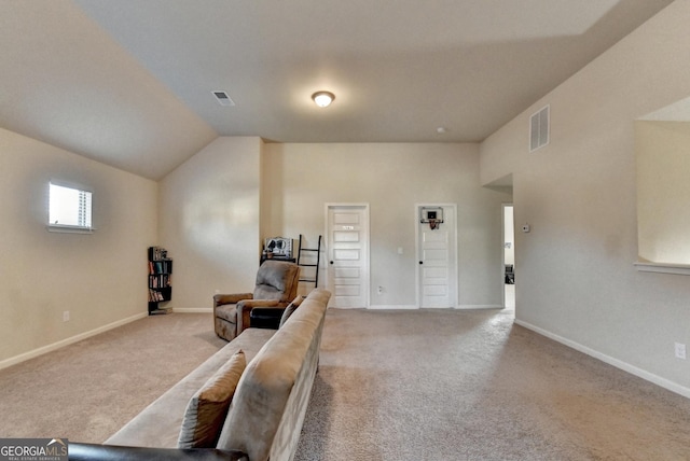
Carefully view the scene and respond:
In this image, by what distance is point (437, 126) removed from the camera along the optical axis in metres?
5.09

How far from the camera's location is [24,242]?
10.7 ft

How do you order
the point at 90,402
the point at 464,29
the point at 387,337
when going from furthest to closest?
1. the point at 387,337
2. the point at 464,29
3. the point at 90,402

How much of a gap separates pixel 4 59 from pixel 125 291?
130 inches

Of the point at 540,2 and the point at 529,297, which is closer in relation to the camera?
the point at 540,2

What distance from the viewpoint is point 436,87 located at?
12.6ft

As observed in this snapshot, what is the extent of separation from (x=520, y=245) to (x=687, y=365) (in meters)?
2.38

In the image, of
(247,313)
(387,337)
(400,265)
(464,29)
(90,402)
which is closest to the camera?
(90,402)

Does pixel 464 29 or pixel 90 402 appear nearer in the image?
pixel 90 402

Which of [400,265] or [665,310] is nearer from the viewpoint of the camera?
[665,310]

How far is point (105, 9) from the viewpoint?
2.55 meters

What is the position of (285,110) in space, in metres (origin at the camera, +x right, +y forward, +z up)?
(-0.88, 4.45, 1.76)

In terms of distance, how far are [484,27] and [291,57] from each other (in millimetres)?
1892

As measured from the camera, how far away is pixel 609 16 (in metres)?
2.64

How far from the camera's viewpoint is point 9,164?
122 inches

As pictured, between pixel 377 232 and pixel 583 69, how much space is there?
3690 millimetres

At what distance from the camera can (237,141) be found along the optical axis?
557 cm

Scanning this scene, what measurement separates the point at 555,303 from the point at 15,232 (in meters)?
6.24

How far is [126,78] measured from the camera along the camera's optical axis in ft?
11.1

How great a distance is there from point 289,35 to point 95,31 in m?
1.76

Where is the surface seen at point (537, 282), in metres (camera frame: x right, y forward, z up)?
(2.68, 4.23, -0.73)

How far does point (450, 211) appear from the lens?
593 centimetres

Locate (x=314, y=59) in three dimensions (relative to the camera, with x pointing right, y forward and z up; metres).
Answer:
(-0.33, 3.24, 1.83)
